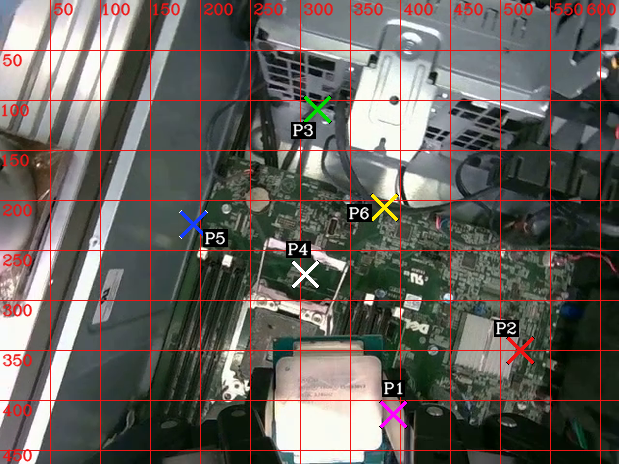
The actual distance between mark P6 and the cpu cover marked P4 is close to 8.3 cm.
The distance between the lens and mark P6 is 30.4 cm.
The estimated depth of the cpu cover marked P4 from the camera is 31.4 cm.
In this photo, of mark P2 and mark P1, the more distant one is mark P2.
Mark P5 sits 31.0 cm from the camera.
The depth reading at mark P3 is 32.3 cm.
